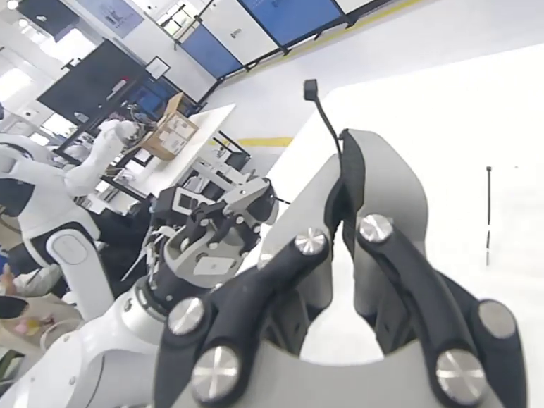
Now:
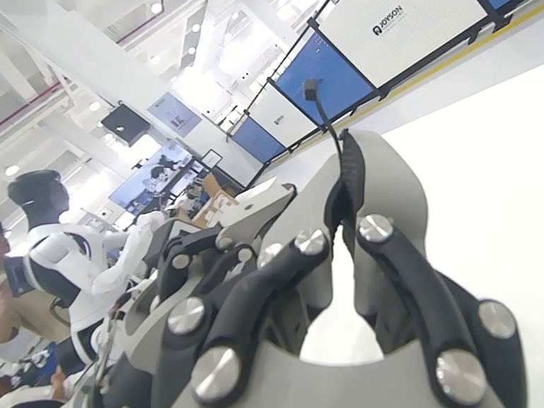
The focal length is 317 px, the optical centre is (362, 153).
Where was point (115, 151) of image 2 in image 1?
[34, 41]
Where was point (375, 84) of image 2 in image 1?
[344, 10]
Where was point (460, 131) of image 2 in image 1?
[411, 104]
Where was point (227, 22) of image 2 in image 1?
out of view
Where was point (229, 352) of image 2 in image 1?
on the gripper
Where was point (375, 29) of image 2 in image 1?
out of view
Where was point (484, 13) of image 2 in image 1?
out of view
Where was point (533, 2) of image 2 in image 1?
out of view
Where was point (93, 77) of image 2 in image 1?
out of view
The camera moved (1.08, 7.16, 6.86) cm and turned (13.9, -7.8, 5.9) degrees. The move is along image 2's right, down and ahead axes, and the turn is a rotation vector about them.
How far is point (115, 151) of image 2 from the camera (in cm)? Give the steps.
Match in image 1: (34, 41)
Lens distortion: small
Corrected for the turn = (34, 41) rotated by (-13.9, 7.8, -5.9) degrees = (118, 156)
Shift in y = 156 − 151 = 5 px, too small to triangulate
Estimated depth ≈ 456.0 cm
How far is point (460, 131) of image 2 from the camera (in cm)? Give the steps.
Match in image 1: (411, 104)
Lens distortion: small
Corrected for the turn = (411, 104) rotated by (-13.9, 7.8, -5.9) degrees = (454, 174)
Shift in y = 174 − 131 = 43 px
Pixels from centre = 174 − 153 = 21 px
Depth = (focal length × move down − pixels from centre × move ahead) ÷ shift = (317 × 7.16 − 21 × 6.86) ÷ 43 = (2269.72 − 144.06) ÷ 43 = 2125.66 ÷ 43 = 49.4 cm
